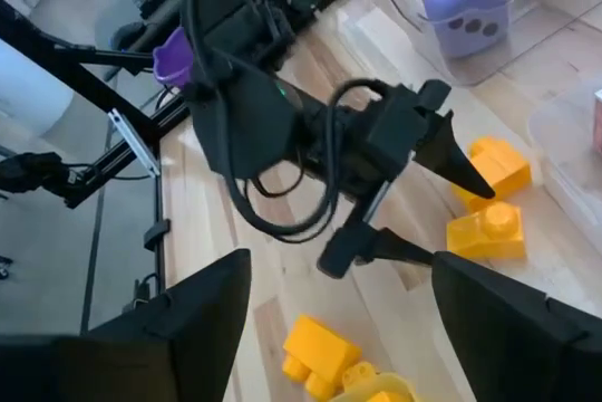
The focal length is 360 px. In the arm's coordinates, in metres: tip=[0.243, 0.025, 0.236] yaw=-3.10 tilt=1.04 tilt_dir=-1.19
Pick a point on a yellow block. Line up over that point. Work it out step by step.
Yellow block: pixel (322, 353)
Going straight down, the gripper lands at: (480, 377)
Offset right in the image ≈ -0.128 m
Offset up in the image ≈ 0.026 m
Image right, in the arm's axes = (cos(yaw), sin(yaw)) = (cos(-3.10), sin(-3.10)) = (-0.999, -0.042)
Image up, in the arm's axes = (-sin(yaw), cos(yaw)) = (0.042, -0.999)
Move = offset right × image right + offset up × image up = -0.128 × (-0.999, -0.042) + 0.026 × (0.042, -0.999) = (0.129, -0.021) m
New position = tip + move = (0.243, 0.025) + (0.129, -0.021) = (0.372, 0.004) m
Length of the move = √(0.129² + (-0.021)²) = 0.131 m
Lined up already (within 0.02 m)? 0.131 ≥ 0.02, so no
